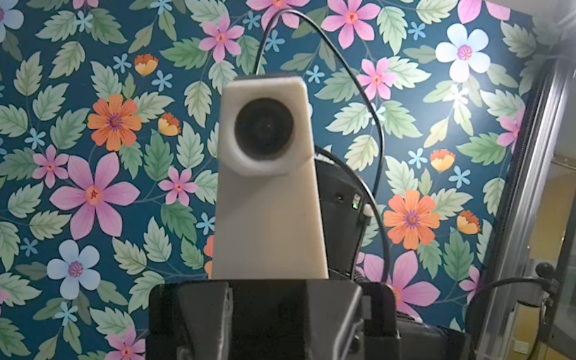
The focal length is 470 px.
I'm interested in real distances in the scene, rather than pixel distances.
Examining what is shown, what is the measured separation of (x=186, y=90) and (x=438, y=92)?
0.41m

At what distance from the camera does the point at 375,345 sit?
207 mm

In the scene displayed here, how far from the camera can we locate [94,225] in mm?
725

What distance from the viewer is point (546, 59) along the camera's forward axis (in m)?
0.84

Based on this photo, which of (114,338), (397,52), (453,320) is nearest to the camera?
(114,338)

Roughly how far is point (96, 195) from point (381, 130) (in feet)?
1.52

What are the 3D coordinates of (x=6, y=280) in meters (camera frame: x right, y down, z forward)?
(-0.457, 0.151, 0.694)

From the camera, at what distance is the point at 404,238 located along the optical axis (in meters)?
0.78

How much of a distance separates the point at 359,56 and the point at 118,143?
41.2 centimetres

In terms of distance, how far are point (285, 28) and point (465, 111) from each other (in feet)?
1.03

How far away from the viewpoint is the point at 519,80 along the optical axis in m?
0.85

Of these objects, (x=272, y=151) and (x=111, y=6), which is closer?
(x=272, y=151)

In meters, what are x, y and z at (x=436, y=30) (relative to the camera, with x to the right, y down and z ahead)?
(0.229, -0.220, 0.840)

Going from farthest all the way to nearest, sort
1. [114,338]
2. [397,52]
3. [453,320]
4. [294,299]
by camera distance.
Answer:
1. [397,52]
2. [453,320]
3. [114,338]
4. [294,299]

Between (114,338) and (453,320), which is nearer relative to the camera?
(114,338)

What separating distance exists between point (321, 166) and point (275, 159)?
3.55 inches

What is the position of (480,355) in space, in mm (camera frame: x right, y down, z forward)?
(281, 250, 735)

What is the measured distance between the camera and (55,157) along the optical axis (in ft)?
2.41

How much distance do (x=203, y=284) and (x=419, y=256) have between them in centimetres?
65.3

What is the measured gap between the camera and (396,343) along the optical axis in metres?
0.21

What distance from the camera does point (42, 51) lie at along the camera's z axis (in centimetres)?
75.8

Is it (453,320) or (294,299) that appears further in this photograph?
(453,320)

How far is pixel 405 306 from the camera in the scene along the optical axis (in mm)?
762
